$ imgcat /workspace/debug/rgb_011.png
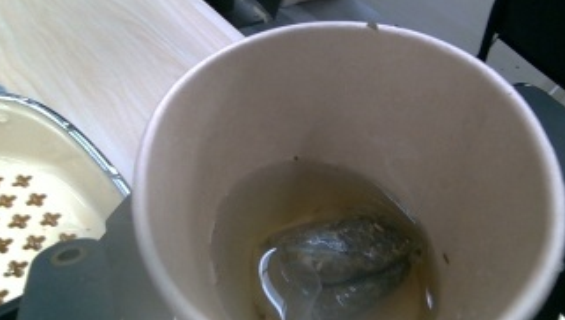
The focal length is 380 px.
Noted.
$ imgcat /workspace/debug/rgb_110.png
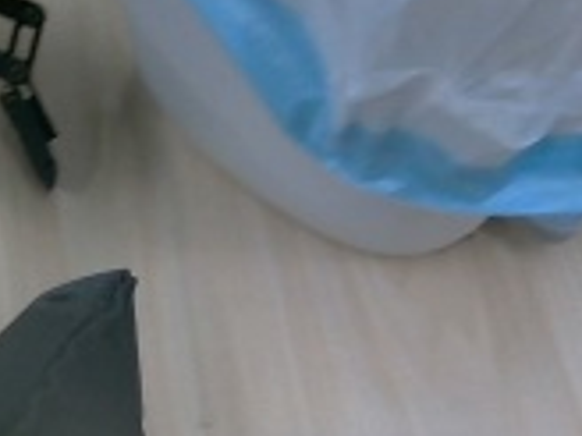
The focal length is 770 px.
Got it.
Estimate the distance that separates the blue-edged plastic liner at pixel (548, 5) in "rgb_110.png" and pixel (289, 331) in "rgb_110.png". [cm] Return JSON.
{"estimate_cm": 18.4}

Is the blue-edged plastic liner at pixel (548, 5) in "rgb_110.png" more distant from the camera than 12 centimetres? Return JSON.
{"estimate": true}

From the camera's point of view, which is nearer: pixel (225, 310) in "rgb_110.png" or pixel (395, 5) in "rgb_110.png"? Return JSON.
{"estimate": "pixel (395, 5) in \"rgb_110.png\""}

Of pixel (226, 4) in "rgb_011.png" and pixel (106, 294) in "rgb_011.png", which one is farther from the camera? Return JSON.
{"estimate": "pixel (226, 4) in \"rgb_011.png\""}

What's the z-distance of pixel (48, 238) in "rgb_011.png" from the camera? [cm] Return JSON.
{"estimate_cm": 15.6}

